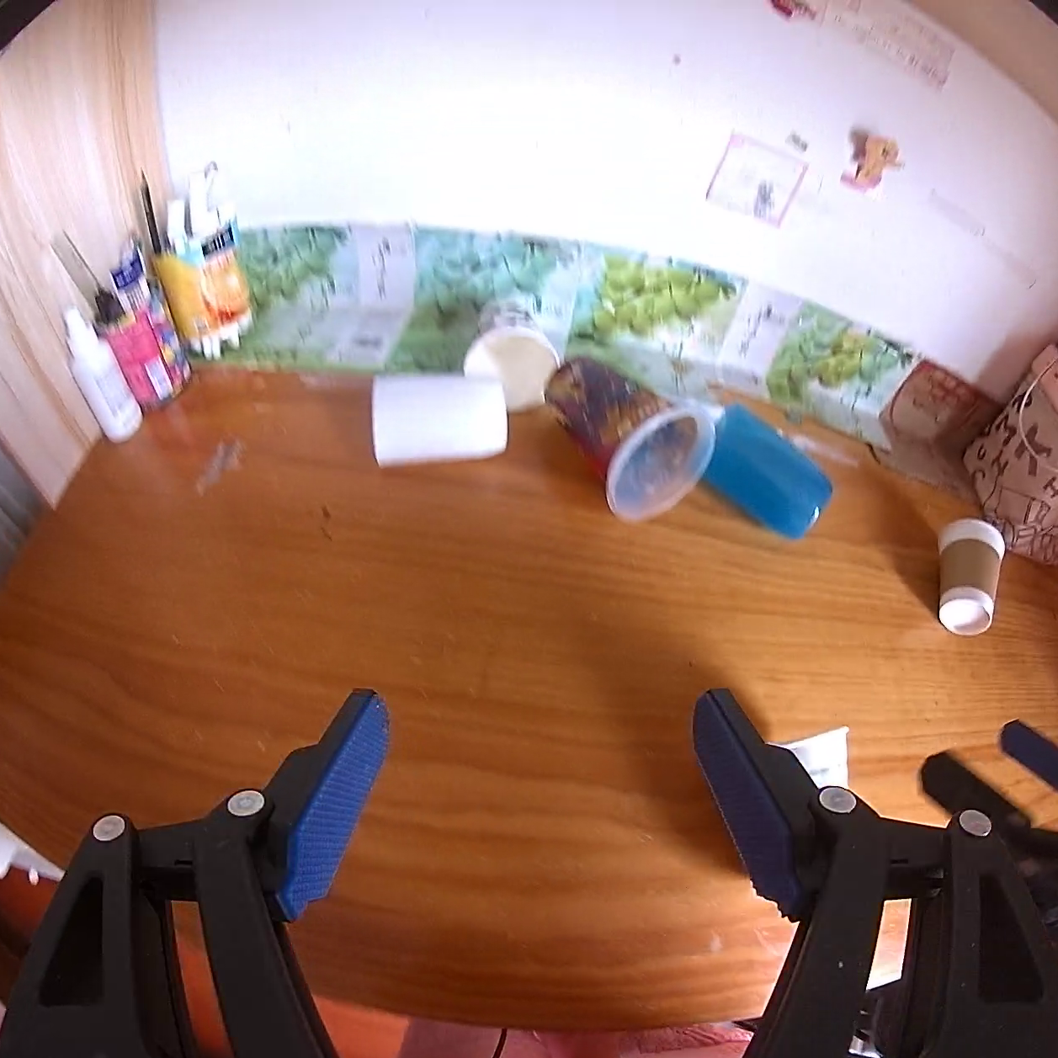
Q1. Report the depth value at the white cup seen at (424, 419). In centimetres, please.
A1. 33.0 cm

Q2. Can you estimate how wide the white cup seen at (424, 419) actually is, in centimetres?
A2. 6.0 cm

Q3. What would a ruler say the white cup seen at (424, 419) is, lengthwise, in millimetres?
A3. 91 mm

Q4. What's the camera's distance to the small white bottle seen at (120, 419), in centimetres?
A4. 34.0 cm

